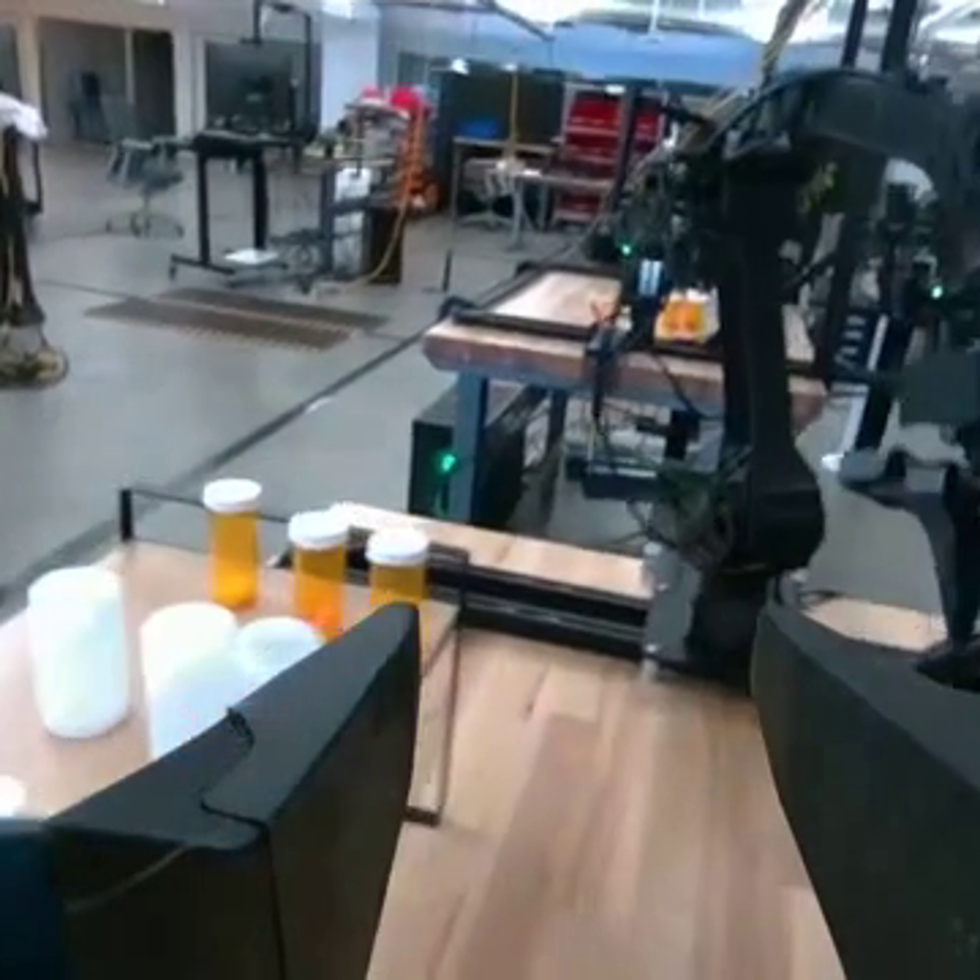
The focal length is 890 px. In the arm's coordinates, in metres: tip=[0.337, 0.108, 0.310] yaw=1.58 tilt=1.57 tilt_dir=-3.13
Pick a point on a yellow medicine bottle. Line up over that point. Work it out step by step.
Yellow medicine bottle: at (230, 494)
Going straight down, the gripper lands: below the picture
Offset right in the picture ≈ -0.147 m
Offset up in the picture ≈ 0.310 m
Picture right, in the arm's axes = (cos(yaw), sin(yaw)) = (cos(1.58), sin(1.58)) = (-0.009, 1.000)
Picture up, in the arm's axes = (-sin(yaw), cos(yaw)) = (-1.000, -0.009)
Move = offset right * picture right + offset up * picture up = -0.147 * (-0.009, 1.000) + 0.310 * (-1.000, -0.009) = (-0.309, -0.150) m
Goal = tip + move = (0.337, 0.108) + (-0.309, -0.150) = (0.028, -0.042) m
Distance to move = sqrt((-0.309)^2 + (-0.150)^2) = 0.343 m
Already lined up (within 0.02 m)? 0.343 >= 0.02, so no
